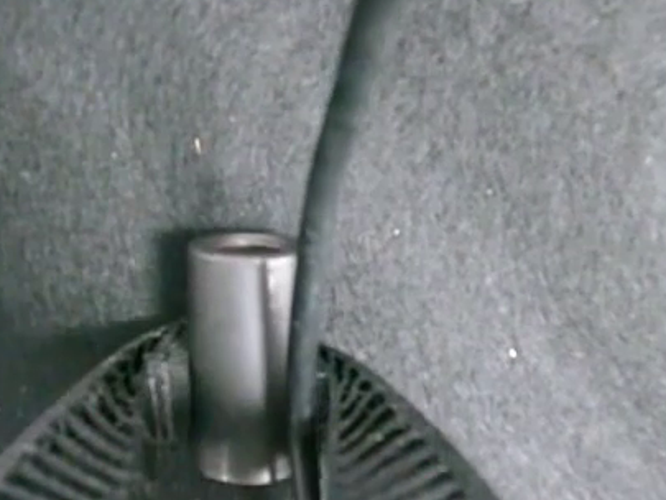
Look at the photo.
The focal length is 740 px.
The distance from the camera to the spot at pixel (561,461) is twelve centimetres.
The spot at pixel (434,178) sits eleven centimetres from the camera.
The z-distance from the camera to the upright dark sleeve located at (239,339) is ten centimetres.
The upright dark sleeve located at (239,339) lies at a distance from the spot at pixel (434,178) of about four centimetres.
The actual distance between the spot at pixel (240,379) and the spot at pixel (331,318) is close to two centimetres.
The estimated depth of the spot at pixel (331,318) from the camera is eleven centimetres.
